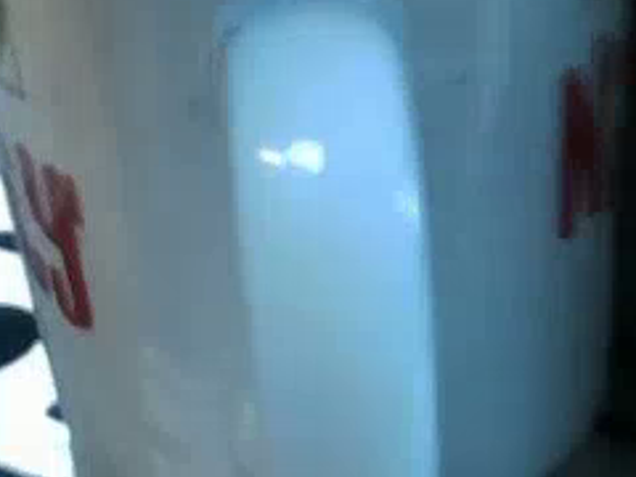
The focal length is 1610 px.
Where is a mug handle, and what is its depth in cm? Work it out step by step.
Position in the image: (332, 223)
Endpoints: (251, 342), (431, 326)
Apparent size = √((431 - 251)² + (342 - 326)²) = 181 px
Real size ≈ 1.5 cm
Depth = focal length × real size / apparent size = 1610 × 1.5 / 181 = 13.3 cm
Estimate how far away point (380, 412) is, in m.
0.140
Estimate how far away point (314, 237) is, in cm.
13.6
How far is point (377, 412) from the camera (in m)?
0.140
